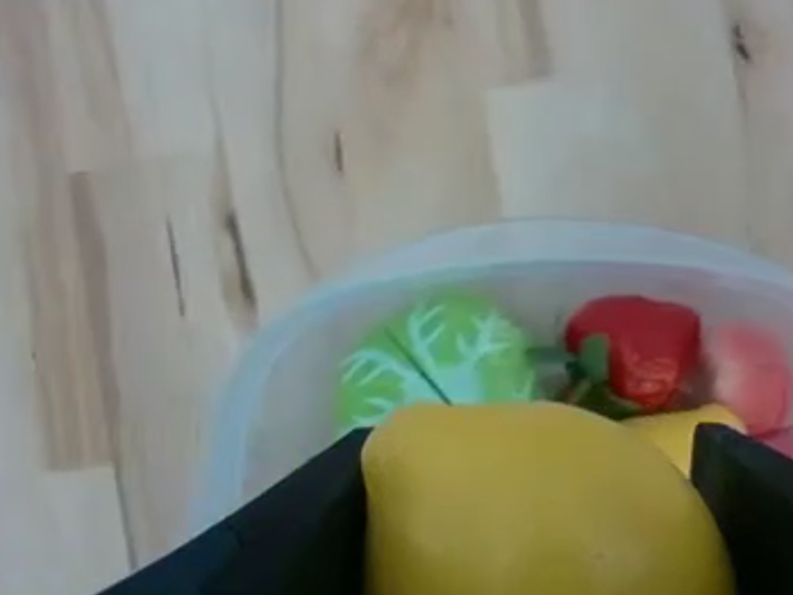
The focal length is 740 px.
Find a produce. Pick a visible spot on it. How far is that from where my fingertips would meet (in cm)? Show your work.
Where the fingertips would meet: pixel (537, 461), depth ≈ 11.0 cm
Produce: pixel (548, 575), depth ≈ 7.5 cm
Forward = object depth − fingertip depth = 7.5 − 11.0 = -3.5 cm
Right of the fingertips ≈ -0.2 cm
Down from the fingertips ≈ 0.6 cm
Total distance = √(forward² + right² + down²) = √((-3.5)² + (-0.2)² + 0.6²) = 3.6 cm
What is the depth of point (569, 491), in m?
0.08
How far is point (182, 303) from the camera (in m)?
0.23
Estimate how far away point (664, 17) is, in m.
0.21
